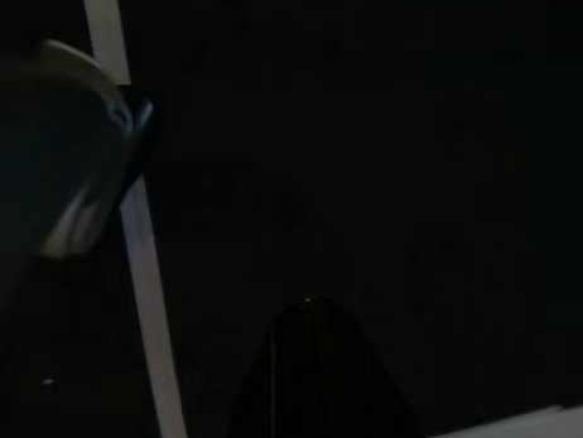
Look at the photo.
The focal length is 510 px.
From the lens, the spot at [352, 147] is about 65.7 centimeters away.
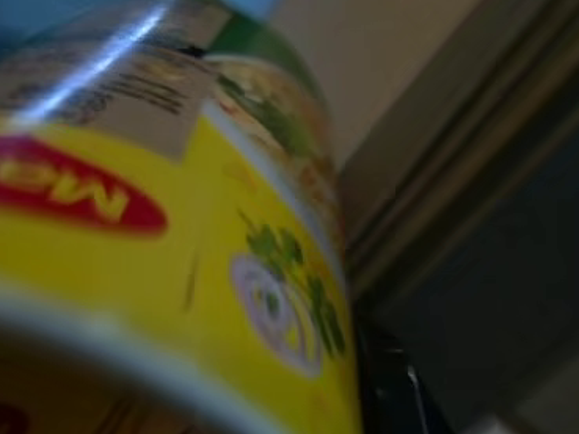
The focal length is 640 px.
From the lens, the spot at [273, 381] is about 6.3 centimeters away.
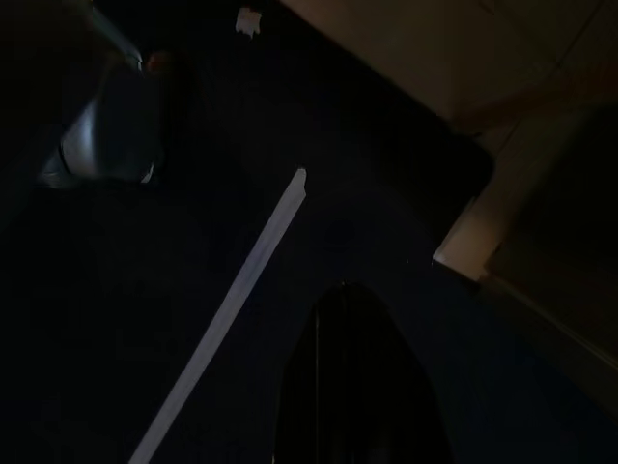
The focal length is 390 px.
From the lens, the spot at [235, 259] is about 59.5 centimeters away.
